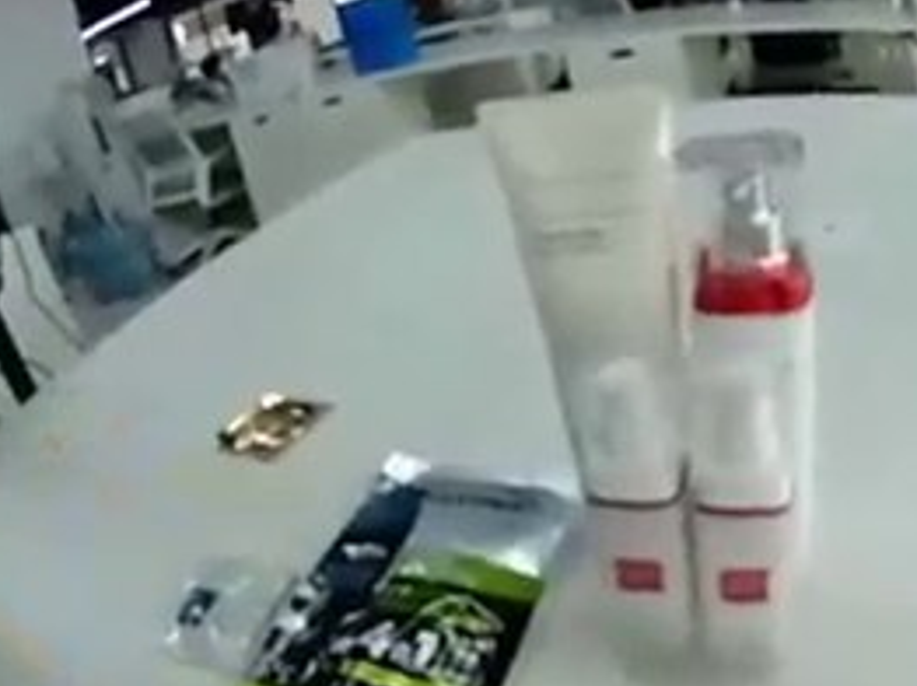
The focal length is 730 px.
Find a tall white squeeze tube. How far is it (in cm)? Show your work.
Position in the image: (586, 159)
Edges: (523, 268), (673, 253)
Span in the image = √((673 − 523)² + (268 − 253)²) = 151 px
Actual span ≈ 4.8 cm
Distance = focal length × actual span / span in the image = 730 × 4.8 / 151 = 23.2 cm
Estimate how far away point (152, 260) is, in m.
3.326
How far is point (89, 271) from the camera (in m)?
3.228
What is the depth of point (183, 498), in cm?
40.8
